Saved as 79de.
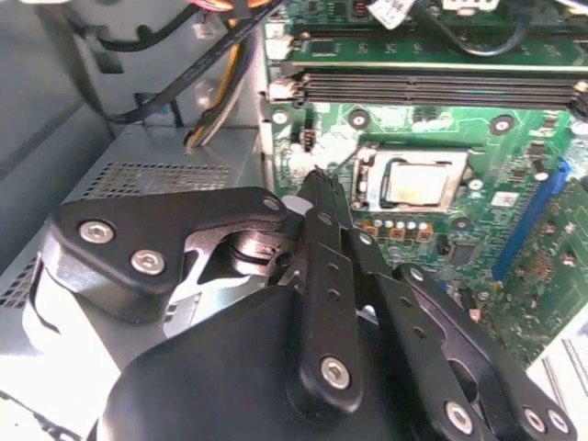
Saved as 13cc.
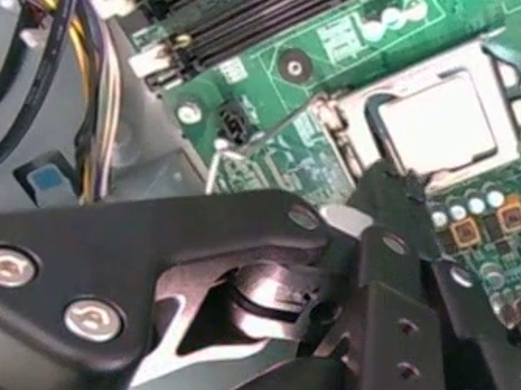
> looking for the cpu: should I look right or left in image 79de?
right
